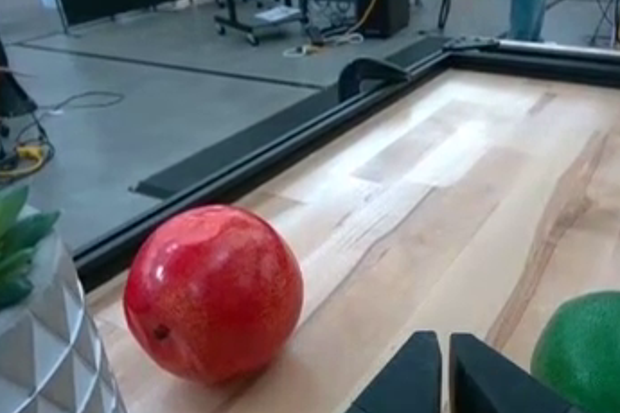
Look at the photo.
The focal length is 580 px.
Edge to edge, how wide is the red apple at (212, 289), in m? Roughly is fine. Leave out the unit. 0.08
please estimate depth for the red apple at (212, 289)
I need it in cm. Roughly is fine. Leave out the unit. 25
